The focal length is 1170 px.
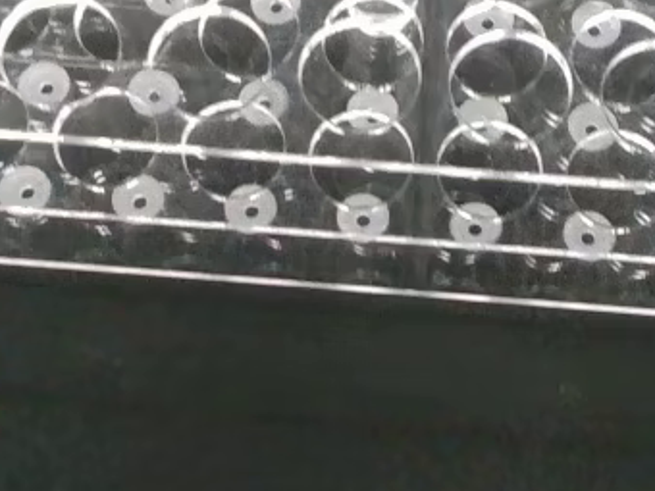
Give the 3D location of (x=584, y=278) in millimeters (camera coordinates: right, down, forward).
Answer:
(54, 7, 244)

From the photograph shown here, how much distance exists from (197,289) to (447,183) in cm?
5.7

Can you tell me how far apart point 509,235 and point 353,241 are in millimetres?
33

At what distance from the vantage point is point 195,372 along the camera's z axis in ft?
0.80

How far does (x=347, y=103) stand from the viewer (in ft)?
0.74

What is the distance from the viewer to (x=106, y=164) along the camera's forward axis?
249 mm

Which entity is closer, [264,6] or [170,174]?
[264,6]

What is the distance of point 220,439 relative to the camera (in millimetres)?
240

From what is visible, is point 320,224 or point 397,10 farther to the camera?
point 320,224

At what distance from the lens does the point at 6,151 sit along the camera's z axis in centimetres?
25.1

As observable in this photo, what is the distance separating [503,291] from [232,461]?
66 millimetres

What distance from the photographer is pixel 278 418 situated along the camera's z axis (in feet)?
0.79

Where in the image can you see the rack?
[336, 162]

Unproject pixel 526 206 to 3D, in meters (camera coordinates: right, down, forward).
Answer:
(0.042, -0.008, 0.245)

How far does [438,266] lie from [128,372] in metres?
0.07

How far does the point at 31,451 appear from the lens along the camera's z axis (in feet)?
0.79

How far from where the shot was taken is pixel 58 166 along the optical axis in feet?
0.82
